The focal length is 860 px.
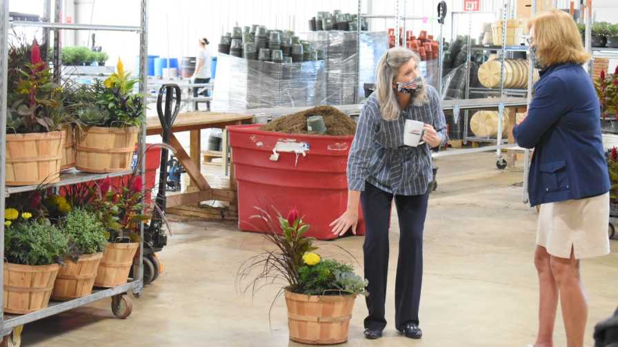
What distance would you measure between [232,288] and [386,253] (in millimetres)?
1295

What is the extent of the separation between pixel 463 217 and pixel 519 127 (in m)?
4.14

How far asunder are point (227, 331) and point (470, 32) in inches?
372

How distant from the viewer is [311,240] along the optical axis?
394cm

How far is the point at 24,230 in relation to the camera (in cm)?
371

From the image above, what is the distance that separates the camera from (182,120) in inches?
255

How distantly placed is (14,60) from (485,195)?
19.8 ft

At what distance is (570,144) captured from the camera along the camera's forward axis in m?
3.30

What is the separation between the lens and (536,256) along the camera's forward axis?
3.57 metres

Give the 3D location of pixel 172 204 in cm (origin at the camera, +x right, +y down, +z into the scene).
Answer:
(-103, 24, 651)

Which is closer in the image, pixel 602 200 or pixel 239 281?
pixel 602 200

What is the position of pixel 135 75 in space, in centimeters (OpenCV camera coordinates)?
(-419, -237, 2081)

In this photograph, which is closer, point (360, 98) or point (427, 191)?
point (427, 191)

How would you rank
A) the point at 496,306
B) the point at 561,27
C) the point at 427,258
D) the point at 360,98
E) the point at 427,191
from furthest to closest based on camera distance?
the point at 360,98, the point at 427,258, the point at 496,306, the point at 427,191, the point at 561,27

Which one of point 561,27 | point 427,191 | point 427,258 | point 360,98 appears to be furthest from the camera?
point 360,98

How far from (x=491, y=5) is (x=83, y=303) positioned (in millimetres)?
14880

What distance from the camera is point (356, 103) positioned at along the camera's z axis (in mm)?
9297

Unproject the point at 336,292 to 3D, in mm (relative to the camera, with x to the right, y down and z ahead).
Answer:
(124, 533, 3834)

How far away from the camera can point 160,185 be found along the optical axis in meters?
4.75

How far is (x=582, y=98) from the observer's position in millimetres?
3271

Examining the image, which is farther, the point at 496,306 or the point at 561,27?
the point at 496,306

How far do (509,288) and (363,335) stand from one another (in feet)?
4.33

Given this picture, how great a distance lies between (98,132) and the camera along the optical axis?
3.99 m
